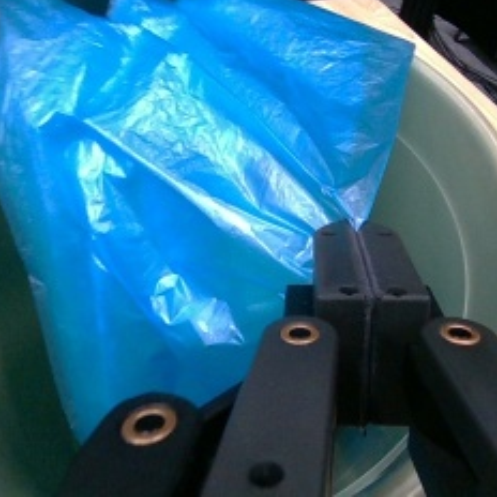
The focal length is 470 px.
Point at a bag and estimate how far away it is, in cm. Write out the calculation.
Pixel: (174, 121)
Edge pixels: (5, 212), (369, 212)
Apparent span = 369 − 5 = 364 px
Physical span ≈ 10.6 cm
Depth = focal length × physical span ÷ apparent span = 470 × 10.6 ÷ 364 = 13.7 cm
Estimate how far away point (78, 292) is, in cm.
11.9
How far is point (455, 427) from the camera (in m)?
0.06
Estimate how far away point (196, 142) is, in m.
0.14
